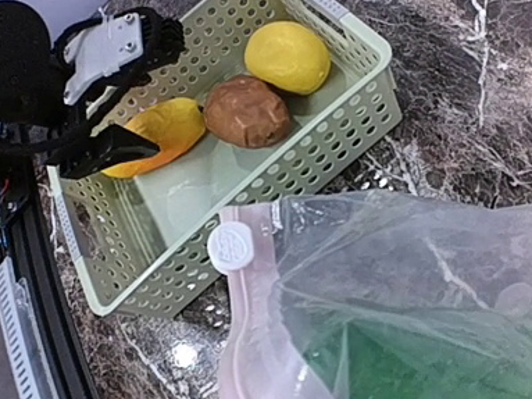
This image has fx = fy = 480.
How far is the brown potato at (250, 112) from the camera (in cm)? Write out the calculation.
True size ~ 5.6 cm
Edge pixels: (223, 140), (271, 92)
Apparent size = sqrt((271 - 223)**2 + (140 - 92)**2) = 68 px
Depth = focal length * true size / apparent size = 480 * 5.6 / 68 = 39.5 cm
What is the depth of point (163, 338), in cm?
40.2
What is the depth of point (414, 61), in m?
0.40
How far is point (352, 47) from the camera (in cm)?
35.7
